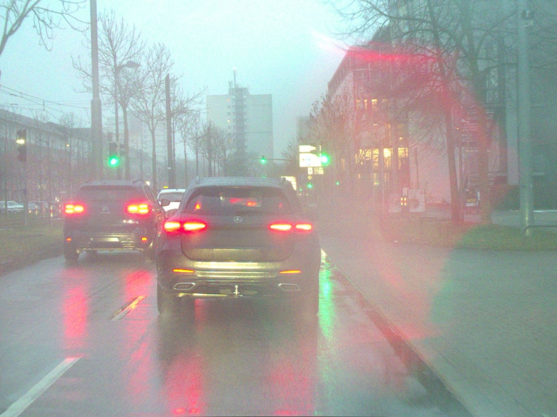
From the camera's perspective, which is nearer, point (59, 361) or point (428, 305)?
point (59, 361)

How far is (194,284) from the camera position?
12.7m

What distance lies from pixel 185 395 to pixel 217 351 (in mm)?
574

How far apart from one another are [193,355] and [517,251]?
12972mm

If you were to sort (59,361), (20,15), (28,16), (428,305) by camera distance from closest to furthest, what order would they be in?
(59,361) → (428,305) → (20,15) → (28,16)

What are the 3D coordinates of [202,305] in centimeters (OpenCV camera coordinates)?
(-81, 103, 1271)

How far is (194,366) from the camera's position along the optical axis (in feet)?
41.4

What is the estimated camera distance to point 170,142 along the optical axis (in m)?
12.8

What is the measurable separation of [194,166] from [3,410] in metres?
5.11

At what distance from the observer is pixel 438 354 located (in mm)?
10691

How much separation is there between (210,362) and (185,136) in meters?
2.40

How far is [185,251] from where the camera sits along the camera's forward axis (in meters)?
12.7

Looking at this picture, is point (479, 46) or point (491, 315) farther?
point (479, 46)

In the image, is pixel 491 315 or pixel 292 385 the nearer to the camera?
pixel 292 385

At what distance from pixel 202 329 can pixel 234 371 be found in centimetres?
56

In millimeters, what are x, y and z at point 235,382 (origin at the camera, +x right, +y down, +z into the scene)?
(-452, 1825, 12577)

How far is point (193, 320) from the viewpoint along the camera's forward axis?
502 inches

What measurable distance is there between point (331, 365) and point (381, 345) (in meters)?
0.56

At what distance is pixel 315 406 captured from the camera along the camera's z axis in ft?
41.2

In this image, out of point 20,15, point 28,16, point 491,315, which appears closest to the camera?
point 491,315

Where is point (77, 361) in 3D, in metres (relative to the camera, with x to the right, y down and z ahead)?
(-1.72, 1.30, 10.21)

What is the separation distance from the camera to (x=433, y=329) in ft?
40.1

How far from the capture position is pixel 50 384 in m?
9.05
